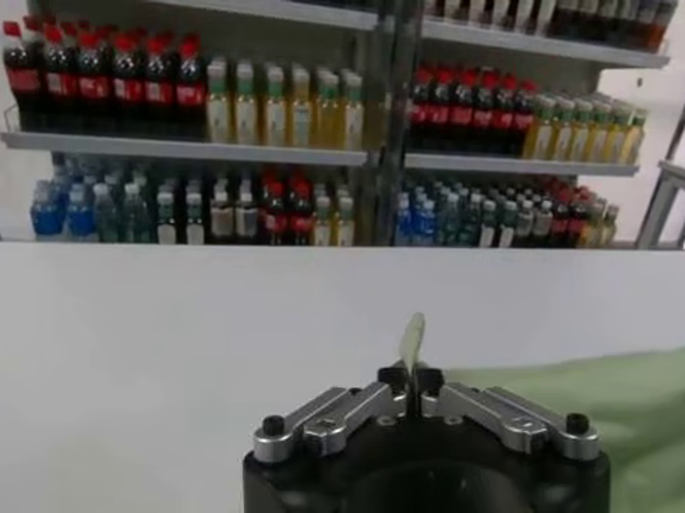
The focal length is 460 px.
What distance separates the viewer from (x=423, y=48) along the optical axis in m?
1.491

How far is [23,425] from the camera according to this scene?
291 mm

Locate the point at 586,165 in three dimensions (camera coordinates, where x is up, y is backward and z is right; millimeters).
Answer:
(303, -1458, 809)

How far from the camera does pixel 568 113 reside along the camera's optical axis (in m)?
1.403

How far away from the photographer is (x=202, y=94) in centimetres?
121.9

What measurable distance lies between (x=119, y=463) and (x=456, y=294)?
1.086ft

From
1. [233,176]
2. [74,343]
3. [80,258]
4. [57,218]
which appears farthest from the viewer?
[233,176]

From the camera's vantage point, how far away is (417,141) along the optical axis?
1.371 m

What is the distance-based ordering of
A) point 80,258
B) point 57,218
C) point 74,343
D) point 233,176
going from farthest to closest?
point 233,176, point 57,218, point 80,258, point 74,343

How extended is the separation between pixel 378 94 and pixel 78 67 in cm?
72.7

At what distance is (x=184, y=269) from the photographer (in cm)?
47.5

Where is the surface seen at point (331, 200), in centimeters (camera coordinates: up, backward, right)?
(17.8, -146.7, -3.2)

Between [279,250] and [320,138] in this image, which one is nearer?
[279,250]

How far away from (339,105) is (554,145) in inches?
27.97

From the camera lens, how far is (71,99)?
3.841 feet

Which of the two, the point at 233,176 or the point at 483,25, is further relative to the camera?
the point at 233,176

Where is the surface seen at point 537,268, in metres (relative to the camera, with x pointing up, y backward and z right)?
(-0.015, -0.556, 0.245)

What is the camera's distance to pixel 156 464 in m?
0.271

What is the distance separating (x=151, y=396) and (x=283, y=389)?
8.8cm

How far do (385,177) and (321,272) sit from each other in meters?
0.820

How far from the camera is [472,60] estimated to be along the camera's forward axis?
5.053 feet

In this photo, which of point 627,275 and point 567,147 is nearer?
point 627,275

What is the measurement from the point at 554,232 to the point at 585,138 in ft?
1.062
